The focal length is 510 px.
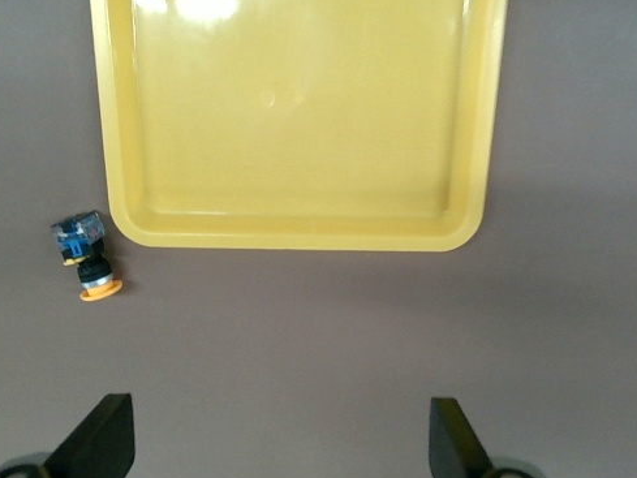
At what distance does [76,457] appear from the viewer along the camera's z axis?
117 millimetres

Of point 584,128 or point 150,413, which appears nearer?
point 584,128

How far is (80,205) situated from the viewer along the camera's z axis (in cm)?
47.3

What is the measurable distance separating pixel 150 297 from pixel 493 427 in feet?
1.278

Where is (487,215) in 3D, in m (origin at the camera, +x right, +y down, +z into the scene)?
(0.161, -0.022, 0.478)

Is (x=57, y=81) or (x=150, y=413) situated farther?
(x=150, y=413)

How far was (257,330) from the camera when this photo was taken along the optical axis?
0.513 m

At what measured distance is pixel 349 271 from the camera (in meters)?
0.494

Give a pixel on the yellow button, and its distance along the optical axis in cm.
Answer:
[86,257], 45.6 cm

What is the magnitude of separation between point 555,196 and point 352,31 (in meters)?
0.243

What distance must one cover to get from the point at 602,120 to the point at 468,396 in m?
0.306

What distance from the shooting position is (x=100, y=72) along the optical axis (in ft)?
1.339

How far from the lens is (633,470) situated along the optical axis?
22.49 inches

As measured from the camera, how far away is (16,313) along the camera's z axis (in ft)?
1.661

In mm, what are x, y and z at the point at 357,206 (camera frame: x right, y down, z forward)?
(37, -31, 476)

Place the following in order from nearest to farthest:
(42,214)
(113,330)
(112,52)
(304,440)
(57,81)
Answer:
(112,52) < (57,81) < (42,214) < (113,330) < (304,440)

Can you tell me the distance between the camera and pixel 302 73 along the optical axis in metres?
0.438

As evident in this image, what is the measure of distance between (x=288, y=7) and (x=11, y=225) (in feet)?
1.086

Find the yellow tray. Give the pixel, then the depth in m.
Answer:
[298, 93], 0.443 m
